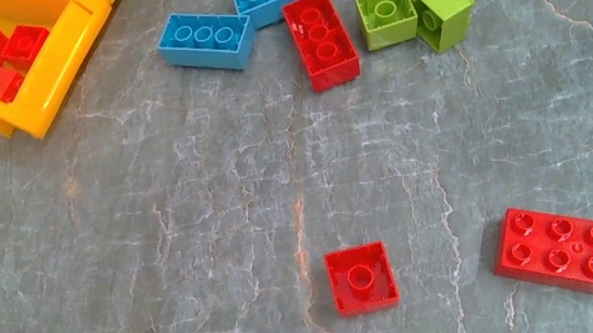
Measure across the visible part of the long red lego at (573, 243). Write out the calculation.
Actual span ~ 3.3 cm
Opposite edges: (567, 286), (577, 219)
Apparent span = sqrt((577 - 567)**2 + (286 - 219)**2) = 68 px
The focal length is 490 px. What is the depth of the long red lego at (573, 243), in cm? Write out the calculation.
Depth = focal length * actual span / apparent span = 490 * 3.3 / 68 = 23.8 cm
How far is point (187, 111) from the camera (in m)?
0.353
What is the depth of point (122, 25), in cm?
40.5
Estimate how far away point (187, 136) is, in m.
0.345
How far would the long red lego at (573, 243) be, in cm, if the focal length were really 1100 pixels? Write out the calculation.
Depth = focal length * actual span / apparent span = 1100 * 3.3 / 68 = 53.4 cm
